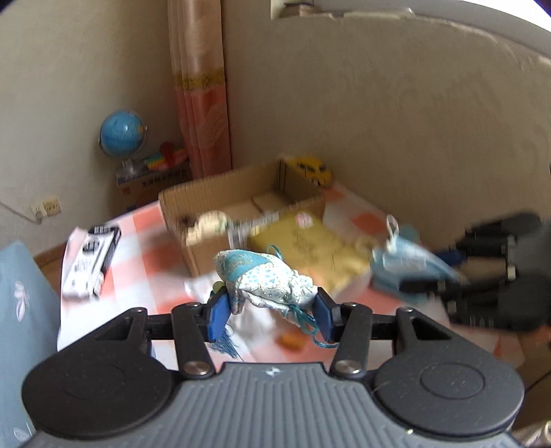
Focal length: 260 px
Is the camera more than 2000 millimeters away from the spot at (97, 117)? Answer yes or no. no
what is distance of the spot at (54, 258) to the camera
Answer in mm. 1035 millimeters
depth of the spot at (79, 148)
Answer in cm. 89.5 centimeters
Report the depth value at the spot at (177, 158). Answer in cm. 105.0 centimeters
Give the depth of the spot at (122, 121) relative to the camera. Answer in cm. 82.6 centimeters
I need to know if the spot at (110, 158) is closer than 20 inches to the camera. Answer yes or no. no
